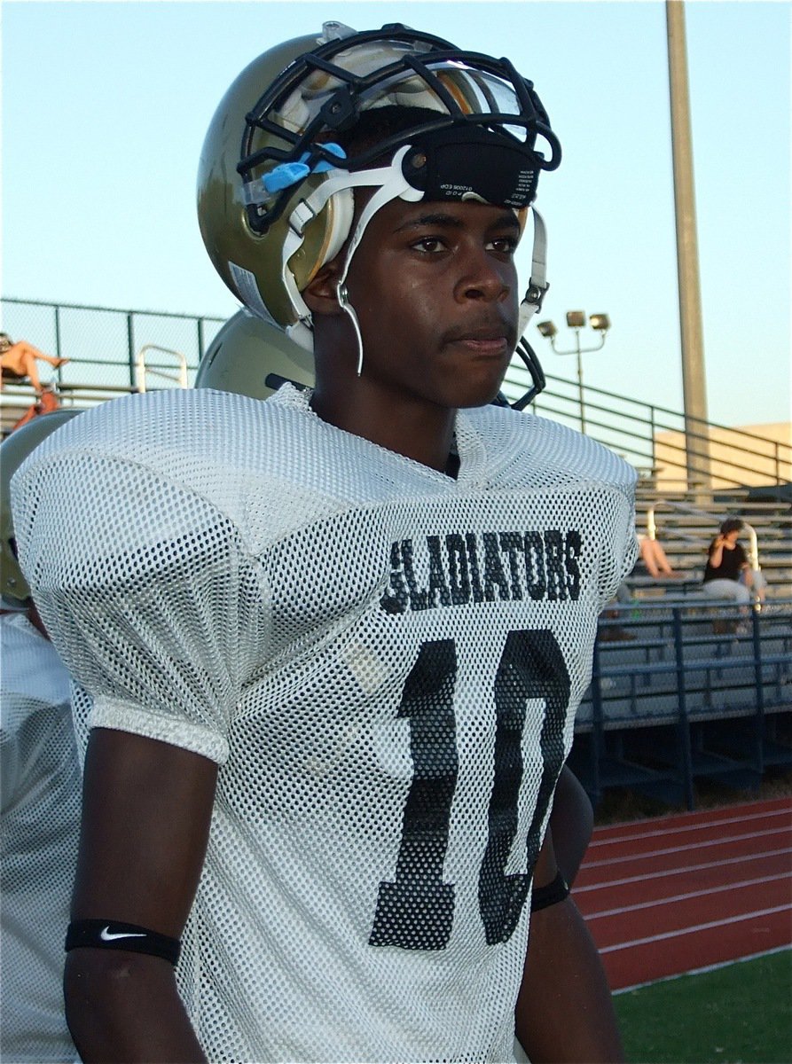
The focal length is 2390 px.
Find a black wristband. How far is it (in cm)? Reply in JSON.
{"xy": [121, 938], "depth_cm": 163.3}
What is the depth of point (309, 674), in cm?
172.0
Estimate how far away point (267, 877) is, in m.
1.735
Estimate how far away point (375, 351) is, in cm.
186.9
